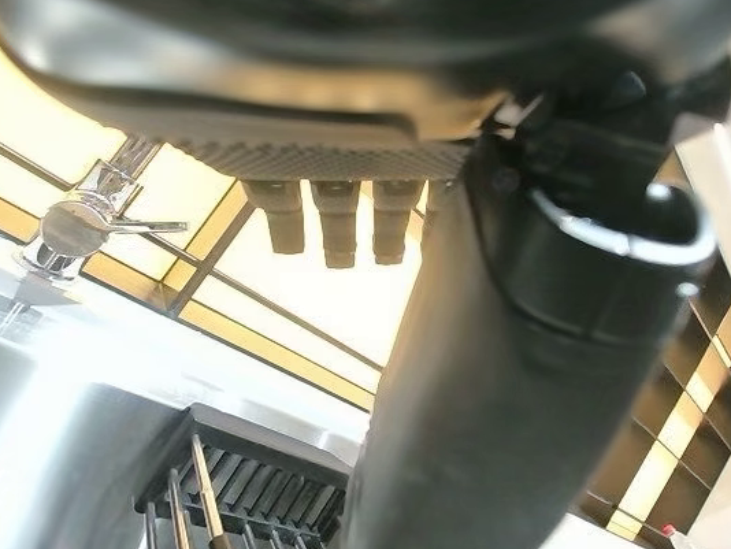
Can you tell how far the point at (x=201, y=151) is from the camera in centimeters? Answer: 6.9 cm.
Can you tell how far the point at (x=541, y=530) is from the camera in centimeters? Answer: 7.0 cm.
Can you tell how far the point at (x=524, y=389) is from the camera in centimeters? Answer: 5.6 cm.
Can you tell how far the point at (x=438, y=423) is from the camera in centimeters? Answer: 6.5 cm.
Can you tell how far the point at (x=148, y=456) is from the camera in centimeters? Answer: 36.5 cm.
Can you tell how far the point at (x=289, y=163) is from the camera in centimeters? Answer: 7.2 cm.
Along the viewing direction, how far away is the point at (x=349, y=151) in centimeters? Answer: 6.6 cm.
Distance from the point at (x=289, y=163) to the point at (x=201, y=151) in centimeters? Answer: 1.4 cm.
